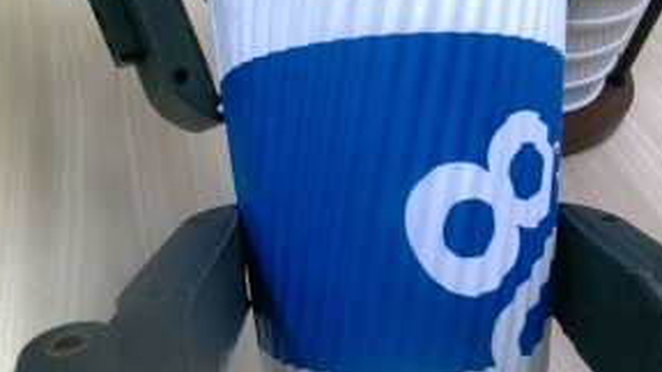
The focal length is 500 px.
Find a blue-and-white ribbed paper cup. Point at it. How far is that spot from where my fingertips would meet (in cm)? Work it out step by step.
Where the fingertips would meet: at (392, 237), depth ≈ 11.2 cm
Blue-and-white ribbed paper cup: at (389, 31), depth ≈ 6.4 cm
Ahead = object depth − fingertip depth = 6.4 − 11.2 = -4.8 cm
Right of the fingertips ≈ -0.4 cm
Down from the fingertips ≈ -2.9 cm
Distance = √(ahead² + right² + down²) = √((-4.8)² + (-0.4)² + (-2.9)²) = 5.6 cm
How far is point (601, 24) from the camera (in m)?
0.189
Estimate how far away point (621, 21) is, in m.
0.193
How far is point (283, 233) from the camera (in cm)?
7.6
